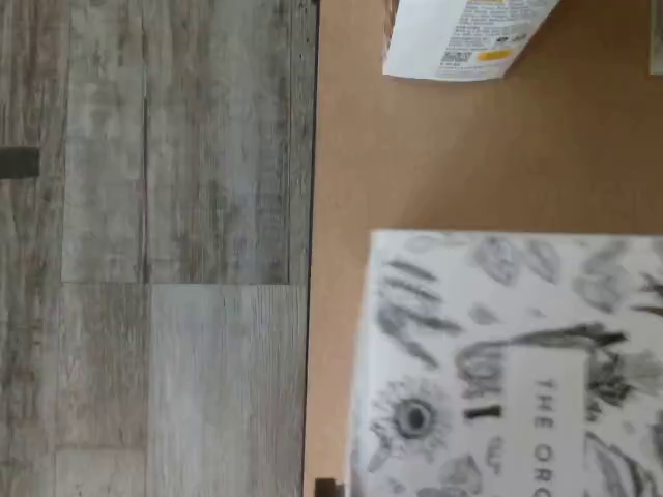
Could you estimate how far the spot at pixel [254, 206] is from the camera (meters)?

0.374 meters.

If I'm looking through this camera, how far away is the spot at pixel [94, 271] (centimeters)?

37.2 centimeters.

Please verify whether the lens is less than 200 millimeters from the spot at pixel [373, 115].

No.

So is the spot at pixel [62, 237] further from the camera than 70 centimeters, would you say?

No.

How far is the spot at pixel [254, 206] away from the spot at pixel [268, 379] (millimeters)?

103 millimeters.

